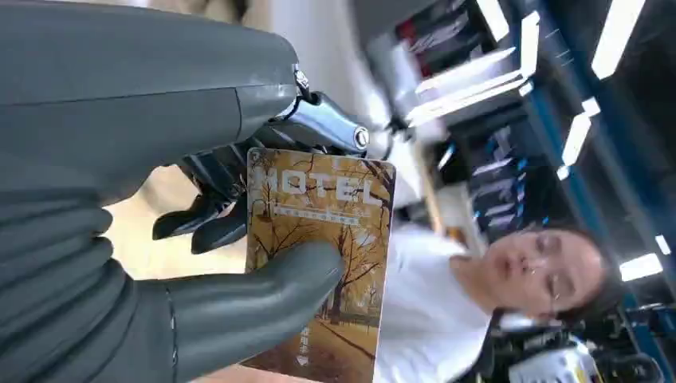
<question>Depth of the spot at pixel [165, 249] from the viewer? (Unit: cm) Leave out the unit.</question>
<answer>39.9</answer>
